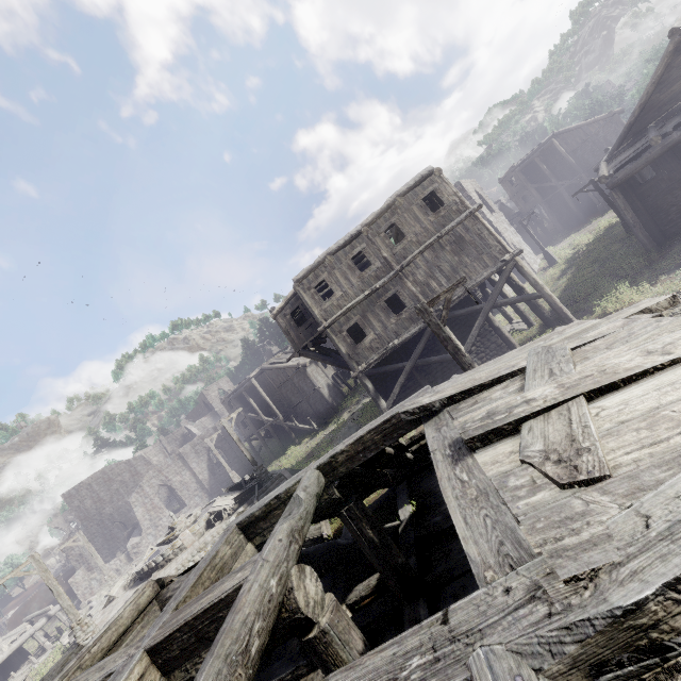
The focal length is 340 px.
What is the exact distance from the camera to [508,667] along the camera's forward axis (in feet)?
4.15

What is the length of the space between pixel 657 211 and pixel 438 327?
697 inches

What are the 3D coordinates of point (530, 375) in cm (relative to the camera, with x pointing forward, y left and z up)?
(378, -211, -38)

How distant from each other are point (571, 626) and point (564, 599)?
0.10 m

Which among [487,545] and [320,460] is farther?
[320,460]

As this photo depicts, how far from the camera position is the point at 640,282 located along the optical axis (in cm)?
1545

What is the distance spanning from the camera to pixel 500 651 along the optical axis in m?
1.32

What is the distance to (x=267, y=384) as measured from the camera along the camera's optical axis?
40375 millimetres

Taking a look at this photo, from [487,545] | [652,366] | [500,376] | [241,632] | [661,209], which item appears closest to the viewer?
[487,545]

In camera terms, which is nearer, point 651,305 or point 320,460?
point 651,305

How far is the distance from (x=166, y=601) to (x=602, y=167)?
2483 centimetres

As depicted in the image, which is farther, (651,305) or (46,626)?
(46,626)

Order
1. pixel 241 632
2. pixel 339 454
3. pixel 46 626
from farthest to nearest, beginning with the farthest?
pixel 46 626 > pixel 339 454 > pixel 241 632

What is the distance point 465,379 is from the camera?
5168mm

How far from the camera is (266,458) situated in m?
43.8

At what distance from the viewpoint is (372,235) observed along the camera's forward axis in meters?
17.0

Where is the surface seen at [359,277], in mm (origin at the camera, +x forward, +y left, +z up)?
(17016, -931, 3164)

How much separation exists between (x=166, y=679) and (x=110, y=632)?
2.93 metres

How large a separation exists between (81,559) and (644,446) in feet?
173

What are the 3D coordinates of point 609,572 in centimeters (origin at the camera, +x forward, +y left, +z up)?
(131, -103, -89)

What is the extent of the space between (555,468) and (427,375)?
17.2 metres

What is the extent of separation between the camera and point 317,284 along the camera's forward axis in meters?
17.4

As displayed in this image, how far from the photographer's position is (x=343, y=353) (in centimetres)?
1711
